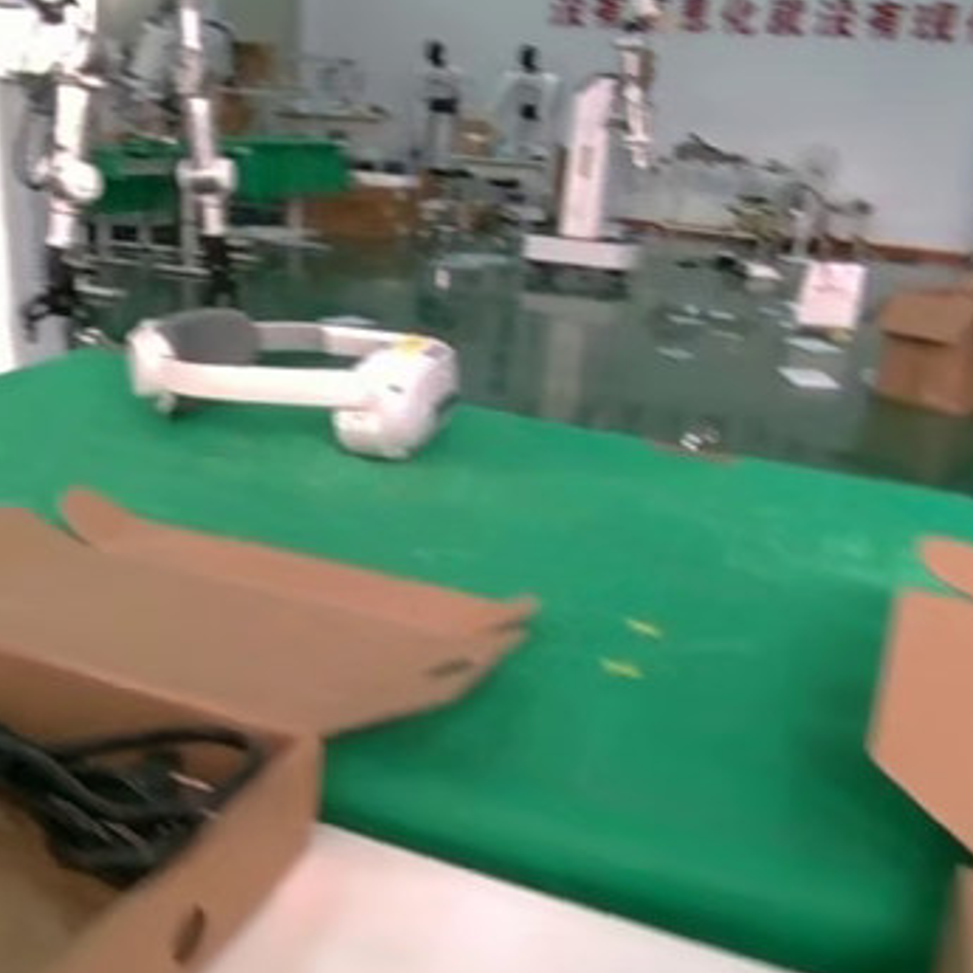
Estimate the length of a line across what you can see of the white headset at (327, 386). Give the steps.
Physical size ≈ 24.4 cm
Edges: (131, 359), (449, 404)
Size in the image = √((449 - 131)² + (404 - 359)²) = 321 px
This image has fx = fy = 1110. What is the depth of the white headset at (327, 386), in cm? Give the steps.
Distance = focal length · physical size / size in the image = 1110 · 24.4 / 321 = 84.4 cm
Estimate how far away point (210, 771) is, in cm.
42.5
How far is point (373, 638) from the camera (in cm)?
54.9
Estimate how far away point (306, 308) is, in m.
4.804
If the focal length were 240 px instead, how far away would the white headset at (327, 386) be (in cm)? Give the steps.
Distance = focal length · physical size / size in the image = 240 · 24.4 / 321 = 18.2 cm
